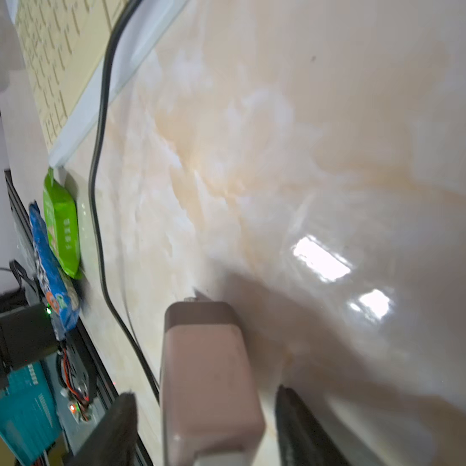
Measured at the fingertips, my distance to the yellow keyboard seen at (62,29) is 20.9 cm.
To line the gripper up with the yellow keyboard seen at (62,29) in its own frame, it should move 8.8 cm left and 12.0 cm up.
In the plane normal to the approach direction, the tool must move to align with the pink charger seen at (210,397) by 0.1 cm right and 1.9 cm up.
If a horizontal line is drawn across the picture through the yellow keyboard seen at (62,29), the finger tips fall below it.
